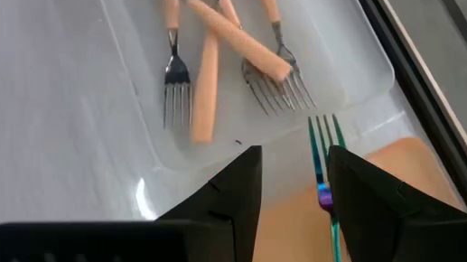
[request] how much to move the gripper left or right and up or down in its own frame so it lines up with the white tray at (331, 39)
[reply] 1.8 inches right, then 0.8 inches up.
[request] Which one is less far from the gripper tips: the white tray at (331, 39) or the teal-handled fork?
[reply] The teal-handled fork.
